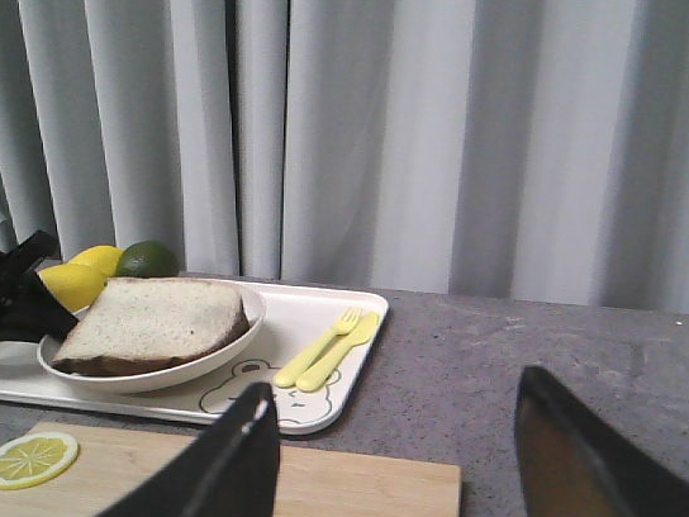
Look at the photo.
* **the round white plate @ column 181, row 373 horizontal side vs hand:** left
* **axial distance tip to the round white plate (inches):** 14.0
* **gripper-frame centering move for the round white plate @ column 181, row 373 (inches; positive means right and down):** [-7.1, 8.2]
